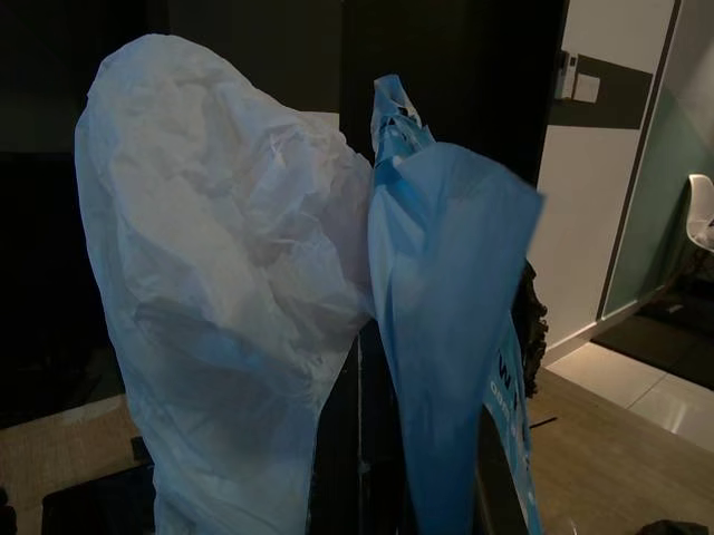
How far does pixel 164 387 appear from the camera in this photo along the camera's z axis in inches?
4.23

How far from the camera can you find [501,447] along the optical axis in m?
0.070

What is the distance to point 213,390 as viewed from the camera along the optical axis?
107 millimetres

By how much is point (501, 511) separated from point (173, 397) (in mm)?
79

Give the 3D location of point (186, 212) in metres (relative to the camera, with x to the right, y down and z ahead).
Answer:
(-0.039, -0.011, 0.106)

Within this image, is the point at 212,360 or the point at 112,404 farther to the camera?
the point at 112,404

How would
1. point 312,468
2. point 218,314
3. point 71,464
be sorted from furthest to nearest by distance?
point 71,464, point 218,314, point 312,468

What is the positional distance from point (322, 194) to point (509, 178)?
0.052 metres

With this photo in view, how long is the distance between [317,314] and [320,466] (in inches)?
1.72

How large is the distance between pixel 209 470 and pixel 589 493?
0.453 meters

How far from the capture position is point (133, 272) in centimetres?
10.1

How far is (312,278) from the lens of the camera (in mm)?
108

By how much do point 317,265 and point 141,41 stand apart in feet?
0.267

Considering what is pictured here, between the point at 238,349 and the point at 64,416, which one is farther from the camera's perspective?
the point at 64,416

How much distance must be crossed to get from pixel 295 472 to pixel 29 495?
43.2 cm

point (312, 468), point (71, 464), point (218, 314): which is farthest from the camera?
point (71, 464)

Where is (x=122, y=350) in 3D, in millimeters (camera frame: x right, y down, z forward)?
(-56, 23, 108)

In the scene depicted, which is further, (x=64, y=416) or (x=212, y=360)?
(x=64, y=416)

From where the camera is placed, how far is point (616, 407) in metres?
0.573

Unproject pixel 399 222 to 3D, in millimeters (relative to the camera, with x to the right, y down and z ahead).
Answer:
(9, -7, 86)

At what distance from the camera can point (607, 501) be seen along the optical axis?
422mm

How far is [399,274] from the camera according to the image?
3.06 inches

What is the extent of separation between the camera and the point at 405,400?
0.235 ft
